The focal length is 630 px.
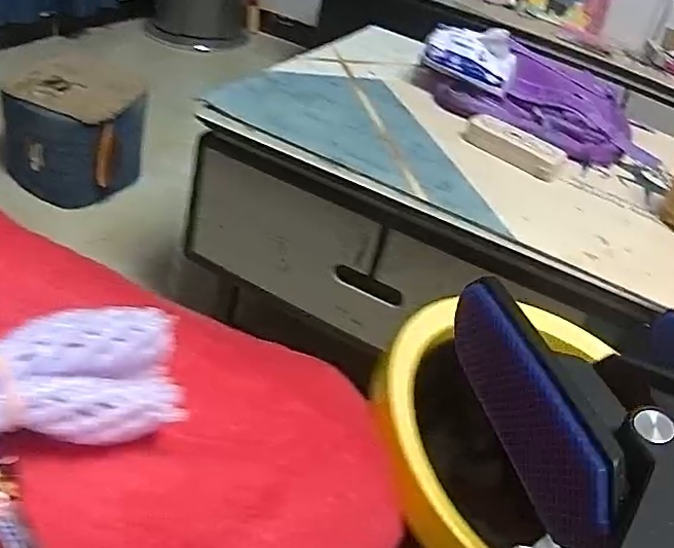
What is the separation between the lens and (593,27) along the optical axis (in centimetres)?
188.9

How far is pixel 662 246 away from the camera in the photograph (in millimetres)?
813

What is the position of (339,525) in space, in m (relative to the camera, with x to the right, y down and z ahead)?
(0.006, 0.104, 0.247)

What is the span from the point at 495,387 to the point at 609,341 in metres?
0.72

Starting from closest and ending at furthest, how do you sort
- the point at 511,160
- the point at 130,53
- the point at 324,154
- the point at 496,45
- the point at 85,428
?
1. the point at 85,428
2. the point at 324,154
3. the point at 511,160
4. the point at 496,45
5. the point at 130,53

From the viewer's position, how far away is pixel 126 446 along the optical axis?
0.24 metres

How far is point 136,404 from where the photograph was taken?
223mm

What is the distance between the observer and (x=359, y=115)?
950 millimetres

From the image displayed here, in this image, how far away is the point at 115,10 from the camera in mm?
2235

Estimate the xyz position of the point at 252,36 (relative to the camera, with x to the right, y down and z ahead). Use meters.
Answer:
(-0.336, -0.977, 2.466)

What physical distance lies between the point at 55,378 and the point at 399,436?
17.6 centimetres

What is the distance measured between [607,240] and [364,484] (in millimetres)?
643

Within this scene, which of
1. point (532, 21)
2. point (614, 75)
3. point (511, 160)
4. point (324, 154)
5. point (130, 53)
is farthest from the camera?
point (130, 53)

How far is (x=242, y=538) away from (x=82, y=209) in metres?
1.22

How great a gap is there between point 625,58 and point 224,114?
1.44 m

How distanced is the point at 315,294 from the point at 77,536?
2.428 feet

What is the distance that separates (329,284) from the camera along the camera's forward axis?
914mm

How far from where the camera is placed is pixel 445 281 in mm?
819

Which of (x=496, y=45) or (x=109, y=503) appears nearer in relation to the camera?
(x=109, y=503)

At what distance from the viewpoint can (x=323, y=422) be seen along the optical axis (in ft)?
0.94

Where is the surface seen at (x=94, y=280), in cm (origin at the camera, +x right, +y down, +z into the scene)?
(-12.5, 0.6, 31.3)

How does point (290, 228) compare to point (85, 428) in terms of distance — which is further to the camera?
point (290, 228)

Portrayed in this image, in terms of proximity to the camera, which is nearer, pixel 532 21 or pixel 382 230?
pixel 382 230
